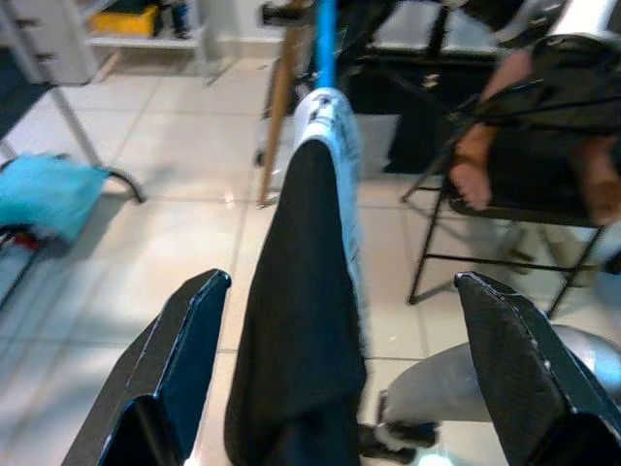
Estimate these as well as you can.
Does the spot at pixel column 73, row 341 lie farther from the camera than the spot at pixel column 561, row 156? Write 1 for yes and 0 for no. Answer: 1
Is the spot at pixel column 512, row 364 less than 56 mm from the camera? Write 1 for yes and 0 for no. Answer: 0
dist the spot at pixel column 481, row 147 to the spot at pixel column 197, row 406? Tell me briefly. Answer: Just about 886 mm.
checking depth order, the spot at pixel column 577, row 379 or the spot at pixel column 481, row 147 nearer the camera? Tell me briefly. Answer: The spot at pixel column 577, row 379, I think.
